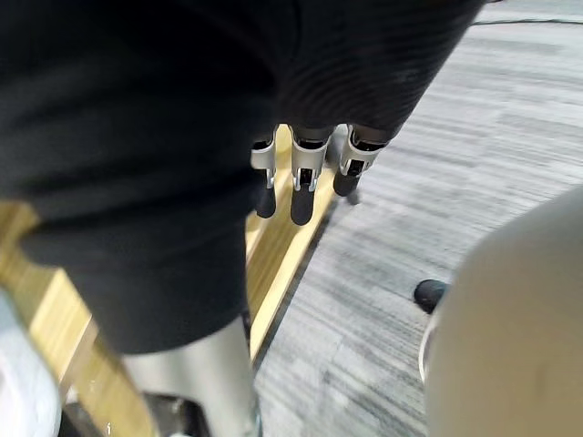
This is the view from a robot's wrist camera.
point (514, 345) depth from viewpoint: 14 cm
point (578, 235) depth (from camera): 10 cm
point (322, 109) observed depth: 7 cm
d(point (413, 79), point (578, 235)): 10 cm
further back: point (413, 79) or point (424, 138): point (424, 138)
